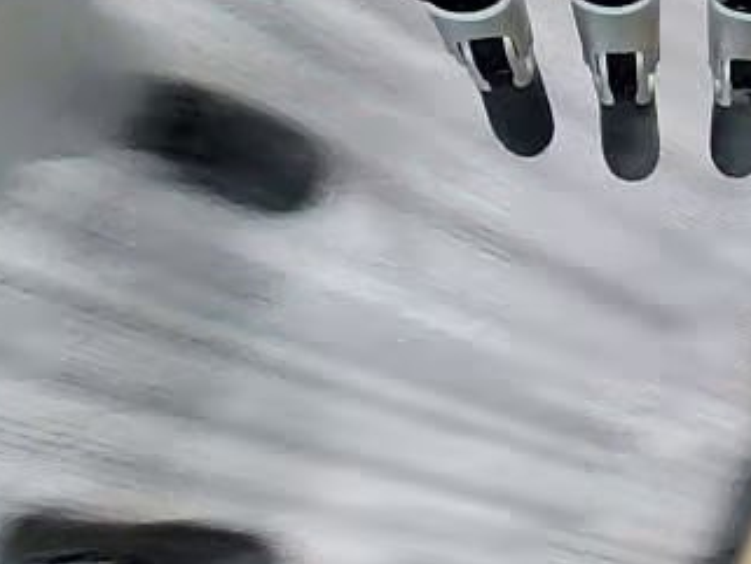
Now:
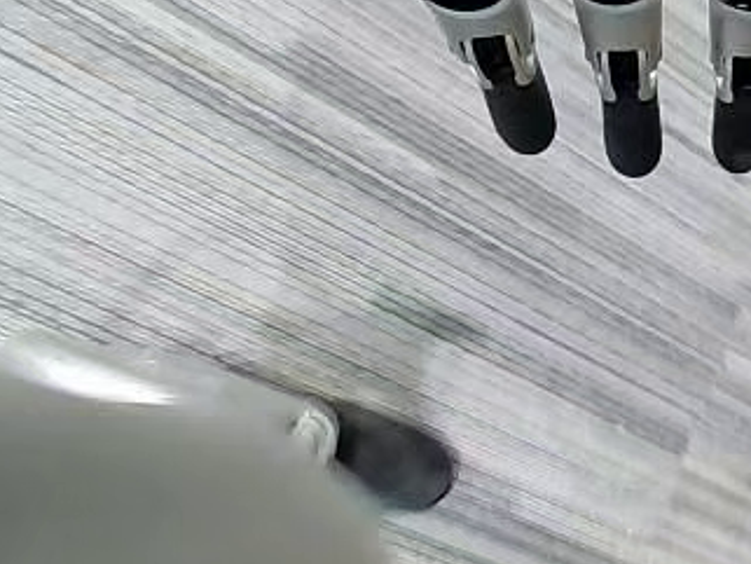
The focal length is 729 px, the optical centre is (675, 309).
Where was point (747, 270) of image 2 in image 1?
hidden
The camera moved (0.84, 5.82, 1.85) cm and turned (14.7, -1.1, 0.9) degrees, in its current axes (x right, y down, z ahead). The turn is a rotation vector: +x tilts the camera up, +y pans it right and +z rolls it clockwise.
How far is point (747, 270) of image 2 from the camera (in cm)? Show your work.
Same point in image 1: hidden, so can't triangulate
Depth ≈ 67.0 cm
